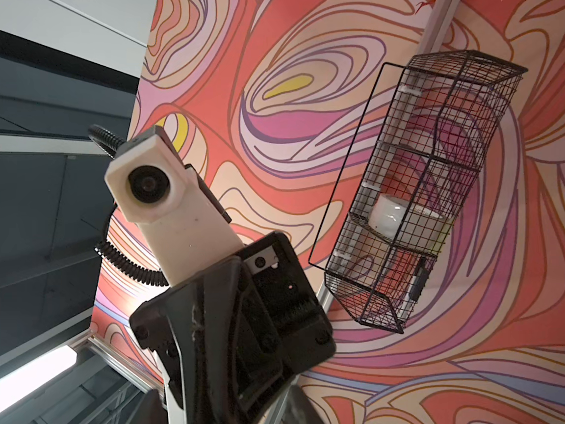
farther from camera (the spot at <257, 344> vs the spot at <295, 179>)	spot at <295, 179>
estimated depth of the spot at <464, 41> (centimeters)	59.7
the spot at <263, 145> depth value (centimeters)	69.4
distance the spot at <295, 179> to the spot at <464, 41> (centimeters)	33.7
